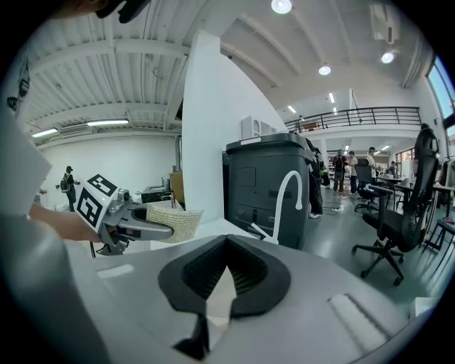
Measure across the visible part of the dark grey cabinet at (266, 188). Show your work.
Real size ≈ 52.8 cm
Edges: (227, 185), (308, 192)
Apparent size = sqrt((308 - 227)^2 + (192 - 185)^2) = 81 px
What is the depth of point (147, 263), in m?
0.04
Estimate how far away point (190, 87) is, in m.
0.58
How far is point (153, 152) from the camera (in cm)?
302.7
